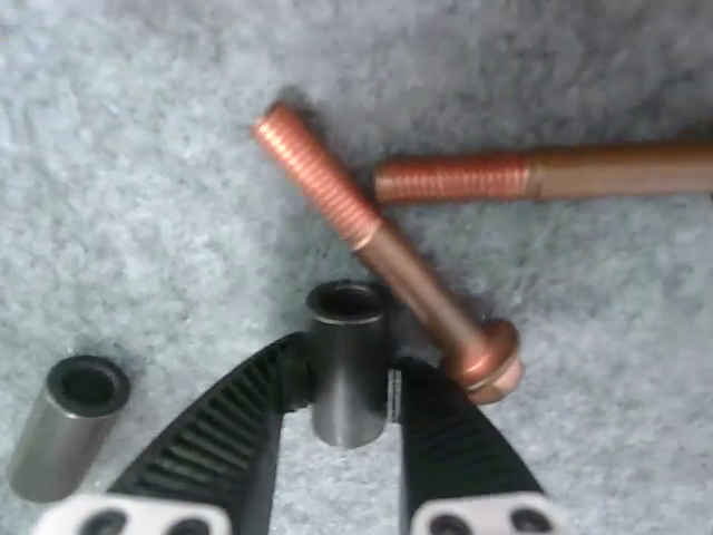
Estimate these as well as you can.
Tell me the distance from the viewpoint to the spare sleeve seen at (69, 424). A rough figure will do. Looking through the camera, the spare sleeve seen at (69, 424) is about 11 cm away.
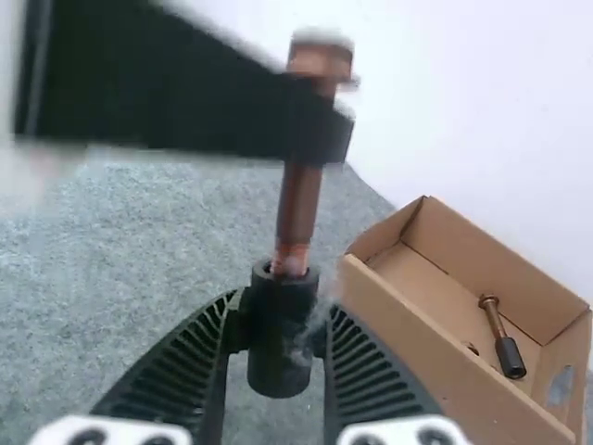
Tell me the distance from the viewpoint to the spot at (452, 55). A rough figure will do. Looking through the camera, the spot at (452, 55) is about 45 cm away.
